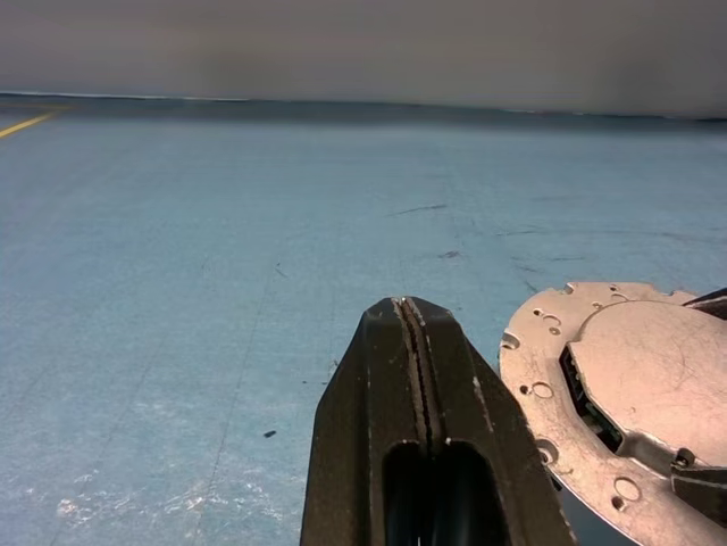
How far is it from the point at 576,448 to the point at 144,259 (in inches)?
9.57

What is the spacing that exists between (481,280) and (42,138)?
49.2 cm

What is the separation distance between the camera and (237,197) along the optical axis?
13.55 inches

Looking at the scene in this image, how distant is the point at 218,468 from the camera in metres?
0.148

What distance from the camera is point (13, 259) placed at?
259mm

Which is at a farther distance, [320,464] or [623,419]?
[623,419]

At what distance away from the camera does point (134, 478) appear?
0.144m

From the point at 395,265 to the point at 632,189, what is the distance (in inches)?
9.81

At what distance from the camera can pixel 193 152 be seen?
436 mm

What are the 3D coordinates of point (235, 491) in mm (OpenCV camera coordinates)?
(-40, 69, 141)

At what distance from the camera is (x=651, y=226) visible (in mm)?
310

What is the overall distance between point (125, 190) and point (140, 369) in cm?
21.8

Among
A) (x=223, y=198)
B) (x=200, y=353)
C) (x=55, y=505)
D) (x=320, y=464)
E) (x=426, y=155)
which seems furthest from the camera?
(x=426, y=155)

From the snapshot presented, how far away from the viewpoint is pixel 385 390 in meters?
0.066

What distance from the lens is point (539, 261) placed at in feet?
0.873

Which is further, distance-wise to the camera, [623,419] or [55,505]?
[55,505]

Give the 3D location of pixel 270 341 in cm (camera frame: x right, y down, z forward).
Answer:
(-4.1, 3.0, 20.2)

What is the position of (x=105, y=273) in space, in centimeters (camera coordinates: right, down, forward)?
(-14.4, -0.1, 24.8)

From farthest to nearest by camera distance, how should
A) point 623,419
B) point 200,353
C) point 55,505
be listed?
point 200,353 → point 55,505 → point 623,419

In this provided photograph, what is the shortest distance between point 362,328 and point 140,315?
0.173 metres

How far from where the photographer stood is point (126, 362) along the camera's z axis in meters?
0.190

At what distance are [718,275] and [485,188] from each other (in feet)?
0.562

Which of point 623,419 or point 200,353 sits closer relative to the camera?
point 623,419
